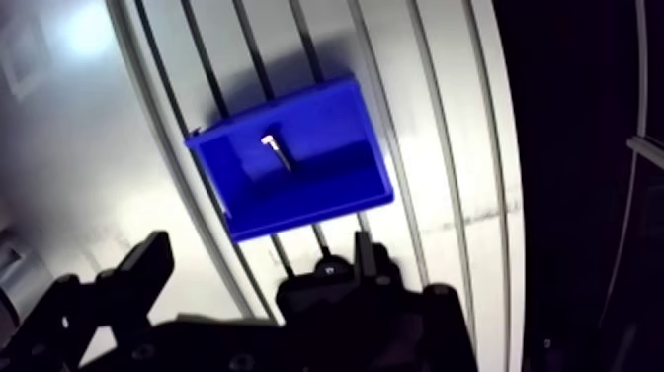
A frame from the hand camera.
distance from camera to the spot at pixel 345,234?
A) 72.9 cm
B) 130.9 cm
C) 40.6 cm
C) 40.6 cm
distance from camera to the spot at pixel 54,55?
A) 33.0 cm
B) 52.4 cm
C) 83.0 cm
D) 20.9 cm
A) 33.0 cm
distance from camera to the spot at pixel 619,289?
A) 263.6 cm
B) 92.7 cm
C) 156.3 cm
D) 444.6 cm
C) 156.3 cm
